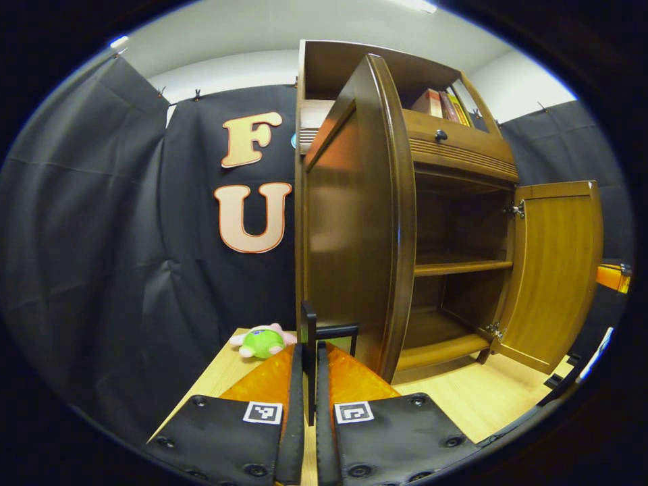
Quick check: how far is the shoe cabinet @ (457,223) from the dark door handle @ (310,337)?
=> The actual distance between the shoe cabinet @ (457,223) and the dark door handle @ (310,337) is close to 789 millimeters.
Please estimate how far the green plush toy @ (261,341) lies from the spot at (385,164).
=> As the crow flies, the green plush toy @ (261,341) to the spot at (385,164) is 681 millimeters.
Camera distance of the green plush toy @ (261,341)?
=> Looking through the camera, the green plush toy @ (261,341) is about 606 millimeters away.
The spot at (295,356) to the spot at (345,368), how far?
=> The Euclidean distance from the spot at (295,356) to the spot at (345,368) measures 31 millimeters.
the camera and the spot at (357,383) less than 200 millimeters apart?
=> yes
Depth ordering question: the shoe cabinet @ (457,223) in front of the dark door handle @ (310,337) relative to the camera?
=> no
